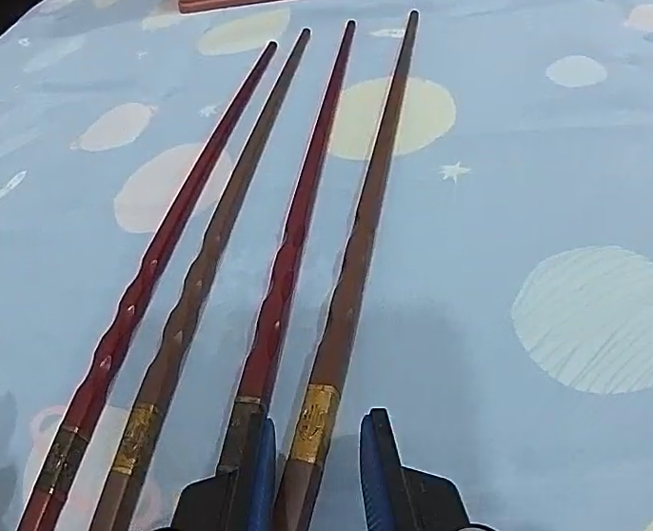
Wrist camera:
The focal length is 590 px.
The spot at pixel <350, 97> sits 23 cm from the camera.
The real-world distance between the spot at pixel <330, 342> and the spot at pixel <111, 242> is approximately 10 cm.
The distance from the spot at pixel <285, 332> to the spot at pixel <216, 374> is 2 cm.
